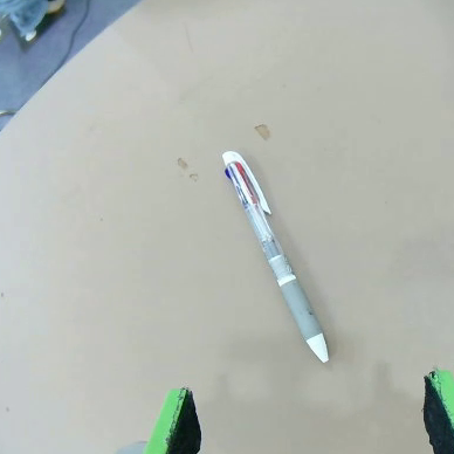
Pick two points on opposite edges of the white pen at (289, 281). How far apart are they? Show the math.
Actual size ≈ 14.2 cm
Edge pixels: (229, 151), (327, 361)
Size in the image = √((327 - 229)² + (361 - 151)²) = 232 px
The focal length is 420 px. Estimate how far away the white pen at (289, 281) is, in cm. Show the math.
Distance from the camera = focal length · actual size / size in the image = 420 · 14.2 / 232 = 25.7 cm
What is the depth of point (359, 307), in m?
0.24
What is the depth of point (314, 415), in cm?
24.2
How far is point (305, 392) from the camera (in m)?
0.24
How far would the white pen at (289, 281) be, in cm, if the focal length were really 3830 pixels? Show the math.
Distance from the camera = focal length · actual size / size in the image = 3830 · 14.2 / 232 = 234.4 cm
